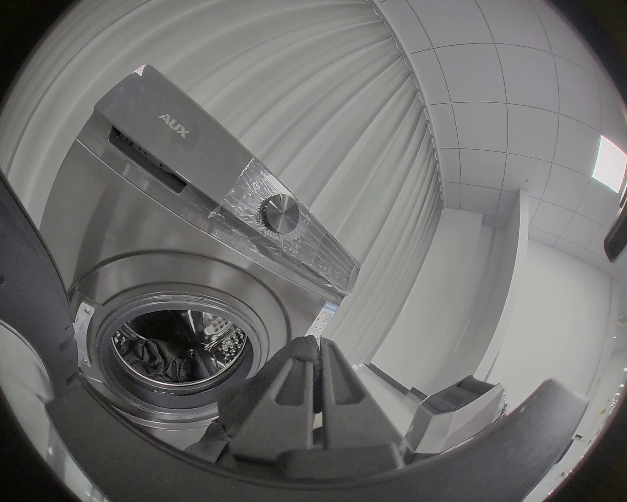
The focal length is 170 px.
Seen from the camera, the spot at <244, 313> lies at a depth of 27.8 cm.
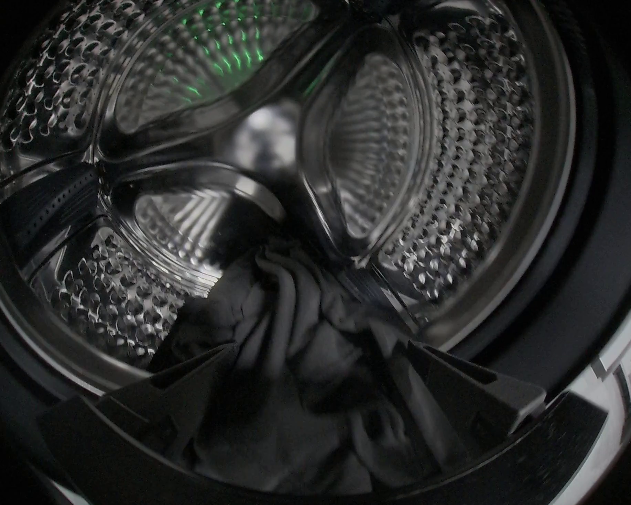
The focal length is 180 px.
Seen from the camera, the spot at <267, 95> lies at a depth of 15.1 cm.
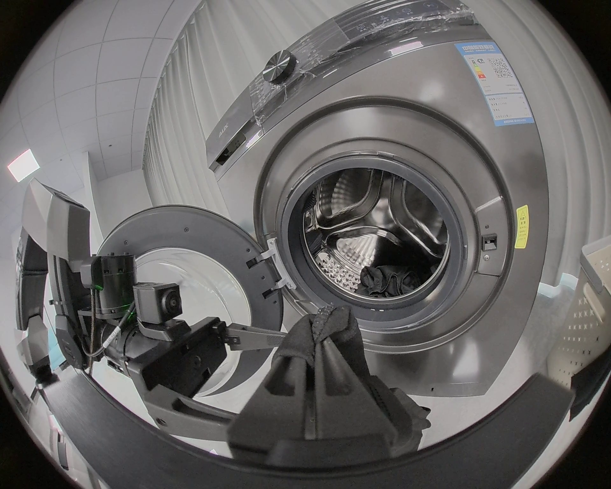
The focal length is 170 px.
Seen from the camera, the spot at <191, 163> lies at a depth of 115.5 cm.
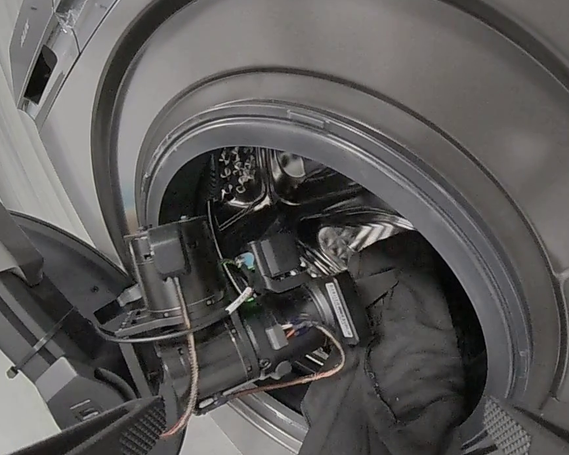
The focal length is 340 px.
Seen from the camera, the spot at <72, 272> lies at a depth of 31.7 cm.
